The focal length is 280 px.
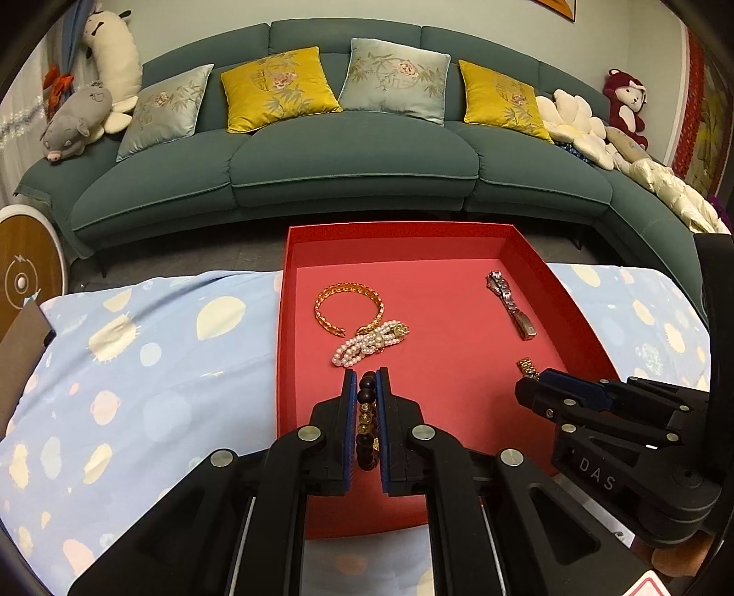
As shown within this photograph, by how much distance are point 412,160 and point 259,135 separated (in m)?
0.472

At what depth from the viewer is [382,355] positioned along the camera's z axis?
0.219m

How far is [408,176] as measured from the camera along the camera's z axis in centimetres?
69.6

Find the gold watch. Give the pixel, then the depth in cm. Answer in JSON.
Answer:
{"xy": [528, 367], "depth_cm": 20.9}

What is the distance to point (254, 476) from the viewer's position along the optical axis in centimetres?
6.2

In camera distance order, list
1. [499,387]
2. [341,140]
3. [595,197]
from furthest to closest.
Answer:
[595,197]
[341,140]
[499,387]

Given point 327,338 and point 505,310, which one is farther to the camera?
point 505,310

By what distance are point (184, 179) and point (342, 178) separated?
44.9 cm

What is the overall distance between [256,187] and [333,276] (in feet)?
1.798

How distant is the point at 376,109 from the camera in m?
0.886

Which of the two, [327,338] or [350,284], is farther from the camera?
[350,284]

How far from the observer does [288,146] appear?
65.6cm

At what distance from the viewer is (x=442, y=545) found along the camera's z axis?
39 millimetres

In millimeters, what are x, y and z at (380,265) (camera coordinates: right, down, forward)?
(12, -44, 288)

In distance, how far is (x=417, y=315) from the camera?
0.813 feet

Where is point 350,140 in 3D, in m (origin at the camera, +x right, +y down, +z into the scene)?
(-0.049, -0.457, 0.678)

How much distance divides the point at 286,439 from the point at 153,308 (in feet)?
0.847

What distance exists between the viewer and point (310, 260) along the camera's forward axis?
0.274 m
